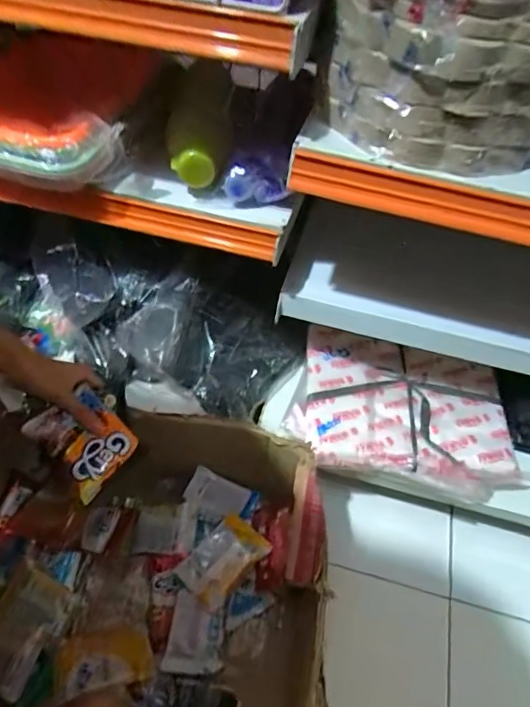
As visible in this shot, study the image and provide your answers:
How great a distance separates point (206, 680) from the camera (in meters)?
0.550

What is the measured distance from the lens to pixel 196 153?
1.689ft

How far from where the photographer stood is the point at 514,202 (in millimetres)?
409

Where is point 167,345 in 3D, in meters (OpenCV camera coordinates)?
(-0.138, -0.011, 0.662)

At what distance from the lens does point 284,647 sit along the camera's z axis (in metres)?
0.589

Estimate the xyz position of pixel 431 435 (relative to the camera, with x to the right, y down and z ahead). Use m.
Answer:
(0.224, 0.110, 0.628)

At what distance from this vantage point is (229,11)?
1.242 ft

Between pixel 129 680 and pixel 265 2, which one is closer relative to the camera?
pixel 265 2

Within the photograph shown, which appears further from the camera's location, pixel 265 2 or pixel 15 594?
pixel 15 594

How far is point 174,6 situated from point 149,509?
22.92 inches

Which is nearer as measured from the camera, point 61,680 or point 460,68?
point 460,68

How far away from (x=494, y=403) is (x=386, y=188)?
399mm

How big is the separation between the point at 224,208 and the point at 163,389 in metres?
0.296

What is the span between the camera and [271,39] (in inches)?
15.04

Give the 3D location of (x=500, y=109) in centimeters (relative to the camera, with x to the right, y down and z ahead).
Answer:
(19.2, -19.9, 38.1)

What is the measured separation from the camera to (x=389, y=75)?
39.2cm

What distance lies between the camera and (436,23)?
1.167 feet

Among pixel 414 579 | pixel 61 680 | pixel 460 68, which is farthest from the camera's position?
pixel 414 579

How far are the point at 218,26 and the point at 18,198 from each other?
1.087 feet

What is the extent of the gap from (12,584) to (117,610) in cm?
13.6

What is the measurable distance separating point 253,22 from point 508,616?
2.509 ft

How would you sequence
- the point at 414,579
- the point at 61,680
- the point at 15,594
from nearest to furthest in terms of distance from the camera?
the point at 61,680, the point at 15,594, the point at 414,579

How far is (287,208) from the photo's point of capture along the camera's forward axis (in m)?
0.538
